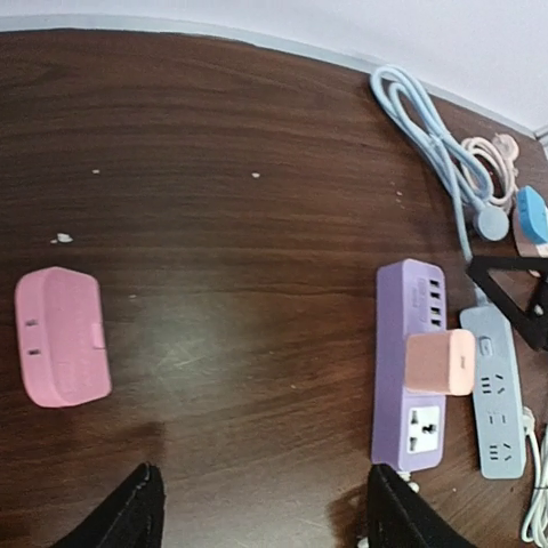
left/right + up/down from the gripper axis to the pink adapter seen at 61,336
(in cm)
left: 9.1 centimeters; up: 0.2 centimeters

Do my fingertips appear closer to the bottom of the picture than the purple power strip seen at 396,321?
yes

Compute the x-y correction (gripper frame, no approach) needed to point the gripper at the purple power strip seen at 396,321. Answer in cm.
right: 9.6 centimeters; down: 4.8 centimeters

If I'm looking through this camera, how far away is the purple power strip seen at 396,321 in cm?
26.8 centimeters

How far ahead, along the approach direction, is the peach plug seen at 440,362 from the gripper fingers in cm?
12.2 centimeters

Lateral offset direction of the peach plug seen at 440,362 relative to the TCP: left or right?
right

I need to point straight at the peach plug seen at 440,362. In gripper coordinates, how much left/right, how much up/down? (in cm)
right: 11.2 centimeters; down: 5.0 centimeters

